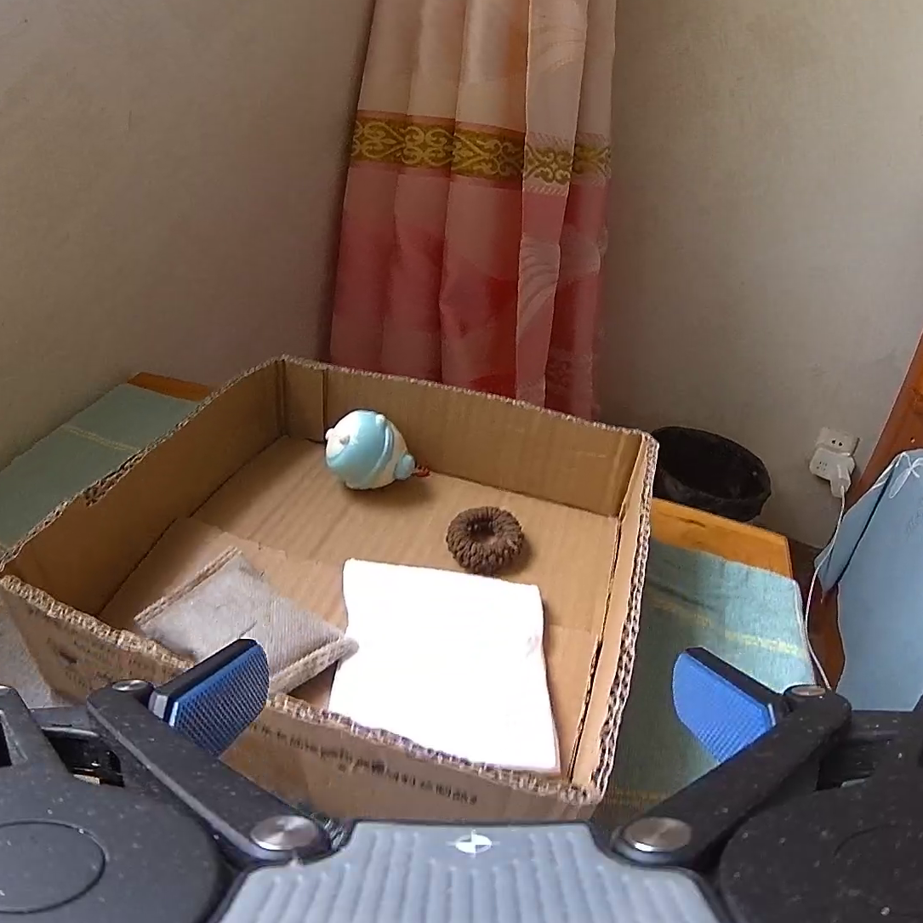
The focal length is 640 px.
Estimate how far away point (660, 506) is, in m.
0.44
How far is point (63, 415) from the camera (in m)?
0.44
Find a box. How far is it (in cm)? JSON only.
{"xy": [241, 474], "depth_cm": 38.8}
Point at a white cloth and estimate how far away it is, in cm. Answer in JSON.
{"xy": [444, 669], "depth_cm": 26.6}
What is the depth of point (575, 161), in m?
0.77
